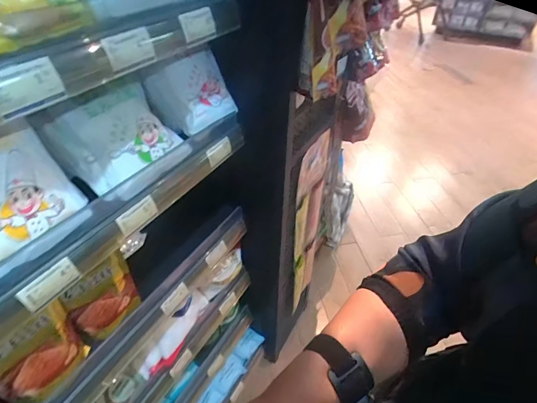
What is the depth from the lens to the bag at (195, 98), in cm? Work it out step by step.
Opposite edges: (153, 112), (223, 80)
Actual size parallel to the image plane ~ 14.2 cm
Size in the image = sqrt((223 - 153)**2 + (112 - 80)**2) = 77 px
Focal length ~ 340 px
Depth = focal length * actual size / size in the image = 340 * 14.2 / 77 = 62.7 cm
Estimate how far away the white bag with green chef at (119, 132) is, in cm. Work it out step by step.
Opposite edges: (53, 157), (145, 94)
Actual size parallel to the image plane ~ 17.1 cm
Size in the image = sqrt((145 - 53)**2 + (157 - 94)**2) = 112 px
Depth = focal length * actual size / size in the image = 340 * 17.1 / 112 = 51.9 cm
